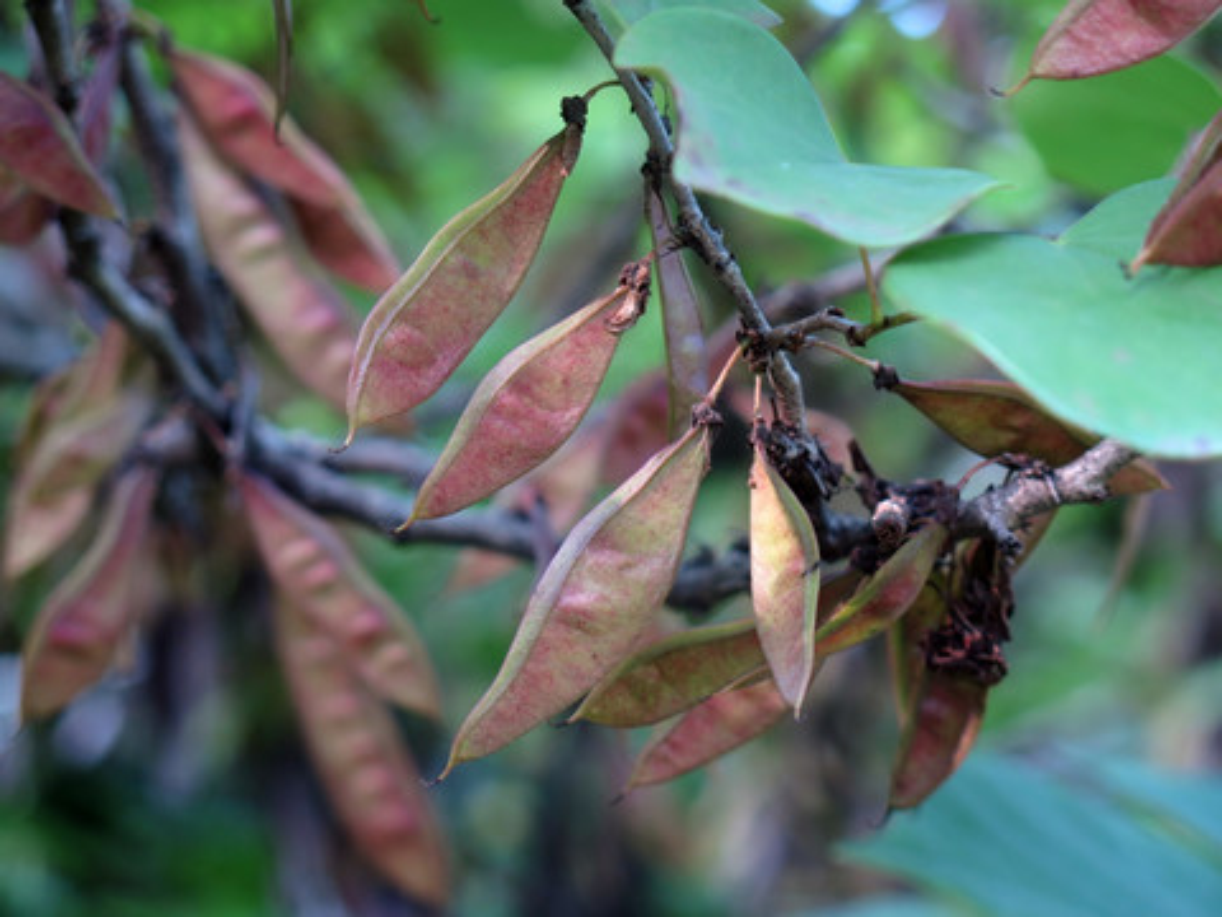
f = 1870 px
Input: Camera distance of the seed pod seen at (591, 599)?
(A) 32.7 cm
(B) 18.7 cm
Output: (A) 32.7 cm
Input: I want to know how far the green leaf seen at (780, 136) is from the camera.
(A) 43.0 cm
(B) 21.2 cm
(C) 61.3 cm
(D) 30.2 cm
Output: (D) 30.2 cm
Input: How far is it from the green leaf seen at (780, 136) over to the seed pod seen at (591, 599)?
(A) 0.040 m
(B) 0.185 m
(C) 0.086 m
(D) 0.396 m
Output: (C) 0.086 m
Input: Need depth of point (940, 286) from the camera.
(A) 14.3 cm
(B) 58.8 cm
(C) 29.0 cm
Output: (C) 29.0 cm
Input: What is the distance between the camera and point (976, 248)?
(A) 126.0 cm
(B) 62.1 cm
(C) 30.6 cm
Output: (C) 30.6 cm
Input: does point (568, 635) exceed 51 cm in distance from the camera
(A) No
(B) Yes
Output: (A) No
